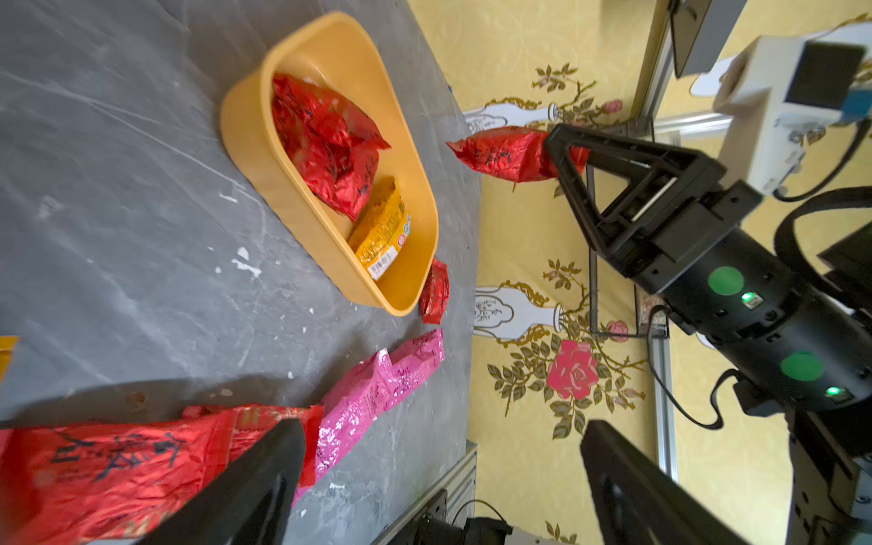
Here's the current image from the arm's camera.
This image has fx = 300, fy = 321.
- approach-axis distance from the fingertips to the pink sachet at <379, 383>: 0.173 meters
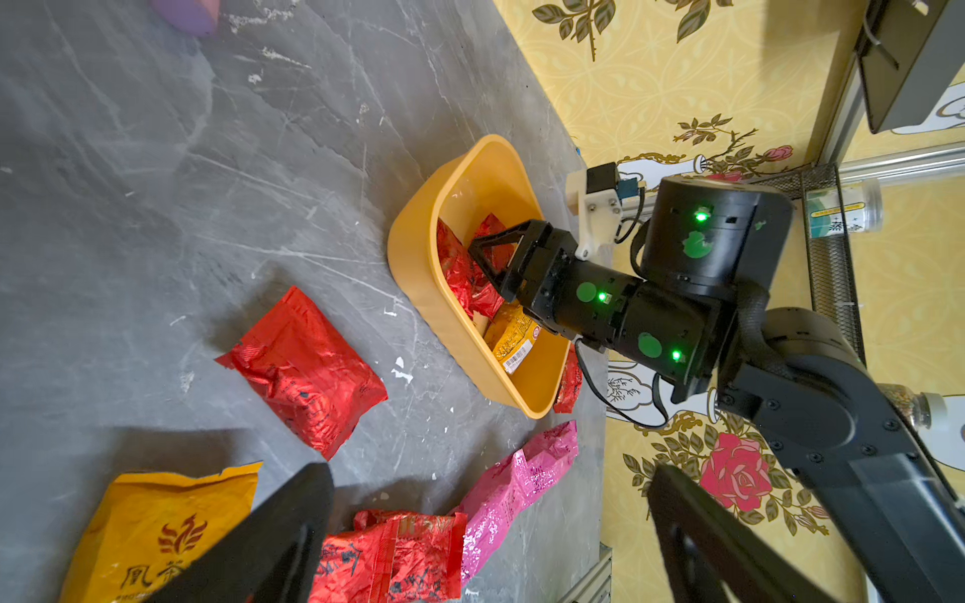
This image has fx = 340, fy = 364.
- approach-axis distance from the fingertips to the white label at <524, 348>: 0.248 meters
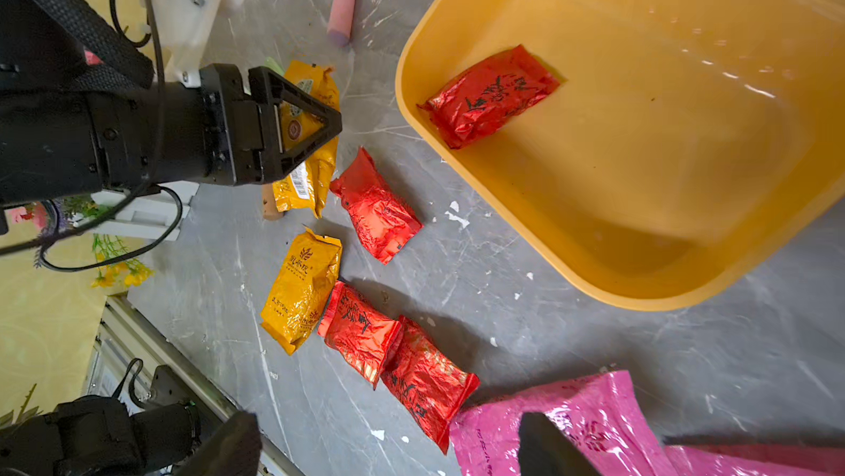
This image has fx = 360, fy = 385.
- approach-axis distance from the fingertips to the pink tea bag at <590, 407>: 0.082 meters
